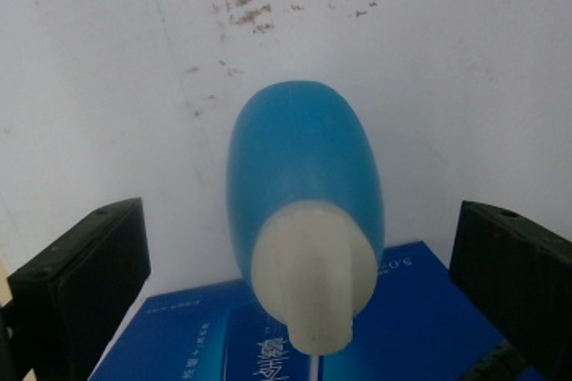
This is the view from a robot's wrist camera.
### How wide must the gripper open to fit around the white cap near [313, 257]?
Just about 3.2 centimeters.

### I'd like the distance from the camera to the white cap near [313, 257].
Its depth is about 8.1 centimeters.

### So how far away from us is the blue bottle near [304, 203] in this picture?
Its depth is about 9.0 centimeters.

